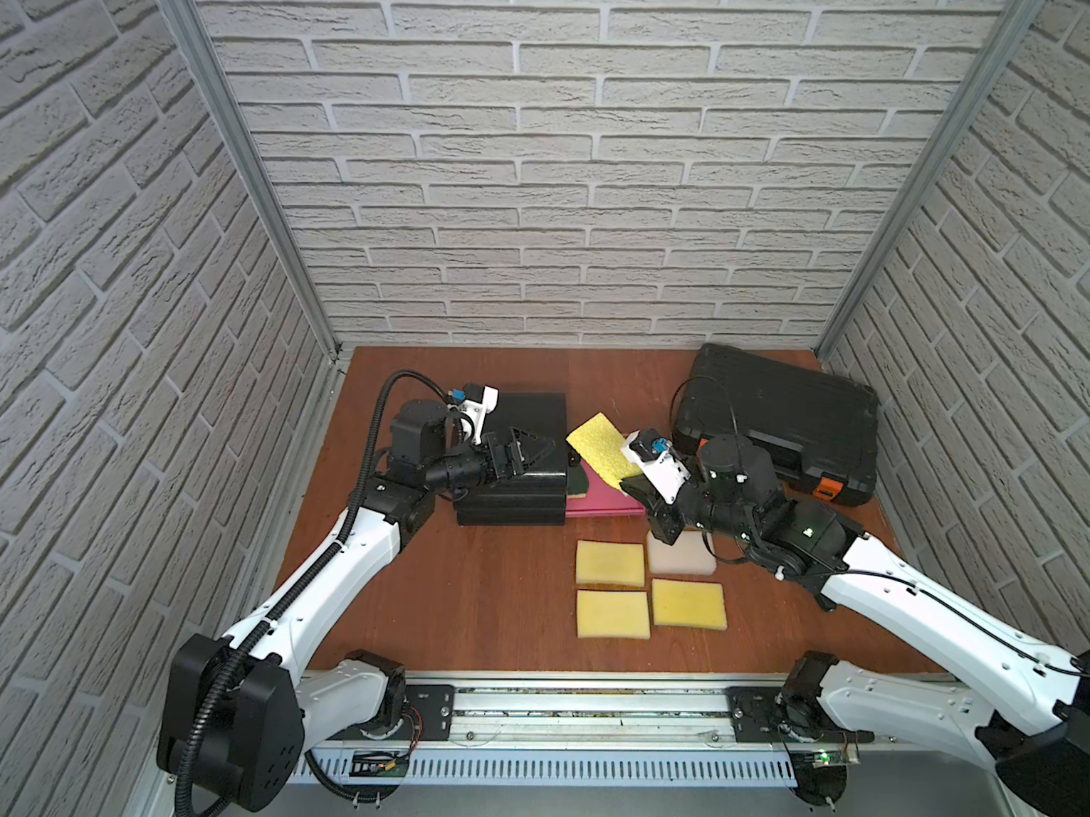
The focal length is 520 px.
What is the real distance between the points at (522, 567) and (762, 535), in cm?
47.6
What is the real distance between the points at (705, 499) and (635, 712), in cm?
39.0
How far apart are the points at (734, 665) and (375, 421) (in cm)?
66.6
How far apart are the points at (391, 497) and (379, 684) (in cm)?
24.4
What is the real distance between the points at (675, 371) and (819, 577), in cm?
72.1
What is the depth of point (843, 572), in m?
0.486
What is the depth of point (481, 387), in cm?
73.7
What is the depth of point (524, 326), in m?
1.234
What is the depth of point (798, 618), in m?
0.851
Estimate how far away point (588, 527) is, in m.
0.953
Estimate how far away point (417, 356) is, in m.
1.221
